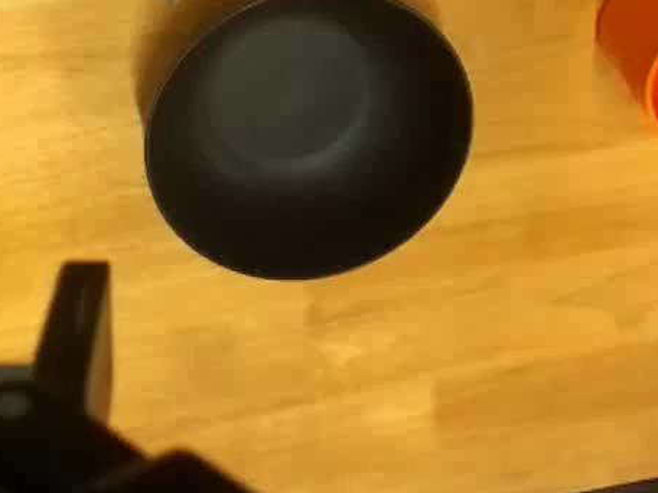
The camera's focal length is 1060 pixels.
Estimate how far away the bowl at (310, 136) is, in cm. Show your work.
Real size ≈ 17.4 cm
Edge pixels: (145, 134), (471, 134)
Apparent size = 471 − 145 = 326 px
Distance = focal length × real size ÷ apparent size = 1060 × 17.4 ÷ 326 = 56.6 cm
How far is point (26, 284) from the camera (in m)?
0.647
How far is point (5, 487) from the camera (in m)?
0.106
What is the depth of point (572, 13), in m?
0.590
